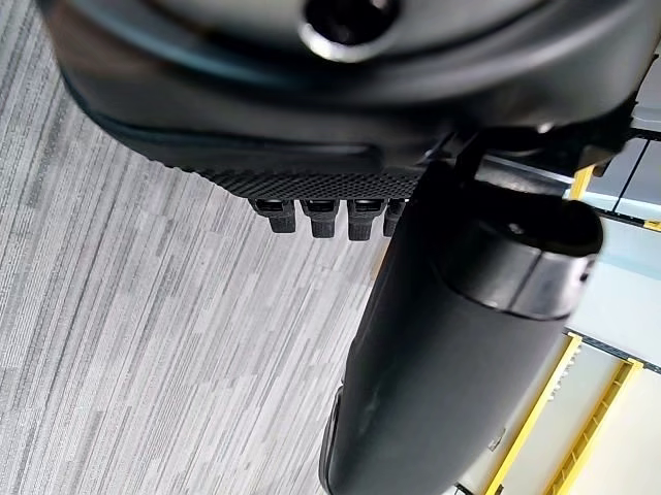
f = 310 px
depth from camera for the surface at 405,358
roughly 6.7 cm
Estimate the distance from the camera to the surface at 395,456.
roughly 7.6 cm
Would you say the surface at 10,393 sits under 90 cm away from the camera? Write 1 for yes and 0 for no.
1
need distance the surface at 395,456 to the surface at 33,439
roughly 89.7 cm
